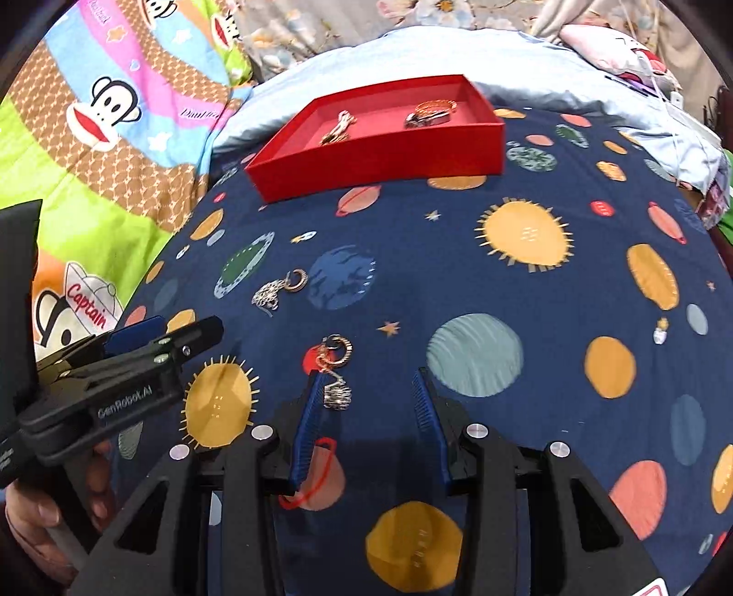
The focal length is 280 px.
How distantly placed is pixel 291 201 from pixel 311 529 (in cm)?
27.2

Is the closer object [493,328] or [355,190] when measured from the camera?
[493,328]

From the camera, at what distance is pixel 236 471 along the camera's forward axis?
0.058m

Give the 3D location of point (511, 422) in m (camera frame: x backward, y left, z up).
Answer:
(-0.113, -0.067, -0.053)

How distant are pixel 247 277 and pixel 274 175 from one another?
0.105m

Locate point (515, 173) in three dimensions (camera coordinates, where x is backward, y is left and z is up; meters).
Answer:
(-0.205, -0.129, 0.118)

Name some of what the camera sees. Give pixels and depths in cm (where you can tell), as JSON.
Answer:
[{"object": "red tray", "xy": [380, 161], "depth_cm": 21.8}, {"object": "gold ring", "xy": [277, 289]}, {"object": "silver charm", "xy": [336, 396], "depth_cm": 14.4}]

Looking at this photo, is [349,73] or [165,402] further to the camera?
[349,73]

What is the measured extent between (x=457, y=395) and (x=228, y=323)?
0.544 ft

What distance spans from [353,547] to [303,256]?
193 millimetres

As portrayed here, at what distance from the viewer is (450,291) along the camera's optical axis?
0.528 ft

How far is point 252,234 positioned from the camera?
25.2cm

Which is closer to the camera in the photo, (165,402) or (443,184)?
(165,402)

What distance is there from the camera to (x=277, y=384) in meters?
0.157

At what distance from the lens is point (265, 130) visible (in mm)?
413

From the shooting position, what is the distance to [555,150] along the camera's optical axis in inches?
8.51

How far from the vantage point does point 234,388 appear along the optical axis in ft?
0.535

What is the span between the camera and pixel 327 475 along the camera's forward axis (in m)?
0.122
